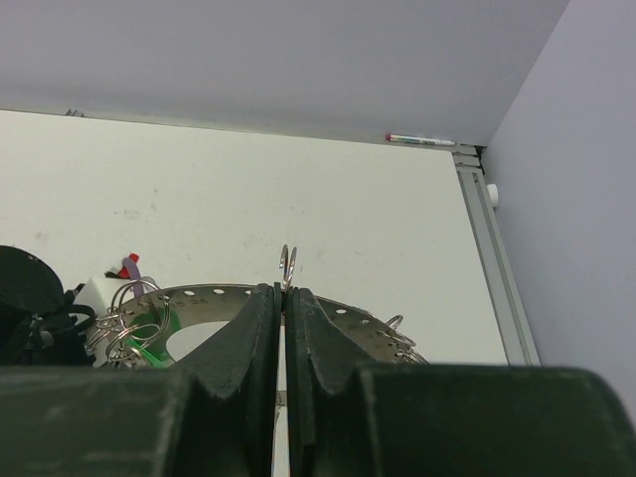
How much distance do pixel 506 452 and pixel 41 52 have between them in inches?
33.67

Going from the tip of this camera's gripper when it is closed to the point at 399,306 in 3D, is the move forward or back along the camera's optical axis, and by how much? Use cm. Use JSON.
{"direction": "forward", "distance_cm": 42.5}

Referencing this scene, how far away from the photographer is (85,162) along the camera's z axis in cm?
65.8

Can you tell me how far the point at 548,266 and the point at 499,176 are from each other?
211 mm

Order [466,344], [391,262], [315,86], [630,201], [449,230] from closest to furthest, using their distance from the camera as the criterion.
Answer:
[630,201] → [466,344] → [391,262] → [449,230] → [315,86]

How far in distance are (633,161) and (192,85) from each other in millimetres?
633

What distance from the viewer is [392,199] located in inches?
27.33

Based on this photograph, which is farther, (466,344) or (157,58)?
(157,58)

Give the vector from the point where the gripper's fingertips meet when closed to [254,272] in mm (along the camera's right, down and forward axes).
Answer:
(-72, 28, 427)

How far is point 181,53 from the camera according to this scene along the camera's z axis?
678 mm

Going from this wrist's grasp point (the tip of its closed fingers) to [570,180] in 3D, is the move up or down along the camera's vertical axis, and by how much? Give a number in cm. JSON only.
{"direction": "up", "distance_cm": 9.5}

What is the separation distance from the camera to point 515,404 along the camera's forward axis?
3.3 centimetres

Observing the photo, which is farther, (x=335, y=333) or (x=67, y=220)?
(x=67, y=220)

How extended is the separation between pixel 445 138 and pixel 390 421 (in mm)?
840

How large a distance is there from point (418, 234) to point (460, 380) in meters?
0.637

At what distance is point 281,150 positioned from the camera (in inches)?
28.77

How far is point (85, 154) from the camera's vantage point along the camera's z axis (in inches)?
26.30

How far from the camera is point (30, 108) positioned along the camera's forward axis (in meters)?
0.732

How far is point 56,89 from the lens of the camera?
729 mm

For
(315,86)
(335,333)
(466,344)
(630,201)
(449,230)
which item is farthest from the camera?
(315,86)

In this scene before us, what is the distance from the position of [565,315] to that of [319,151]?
0.436 m

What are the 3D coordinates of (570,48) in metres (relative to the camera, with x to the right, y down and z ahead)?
(0.346, -0.261, 0.609)

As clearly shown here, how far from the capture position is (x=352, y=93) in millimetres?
741

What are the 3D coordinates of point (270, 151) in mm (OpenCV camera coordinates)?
(-81, -147, 728)

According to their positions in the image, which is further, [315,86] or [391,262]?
[315,86]

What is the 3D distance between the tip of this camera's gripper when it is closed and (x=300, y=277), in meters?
0.434

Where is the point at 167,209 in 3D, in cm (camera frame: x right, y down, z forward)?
(-22.2, -4.3, 62.2)
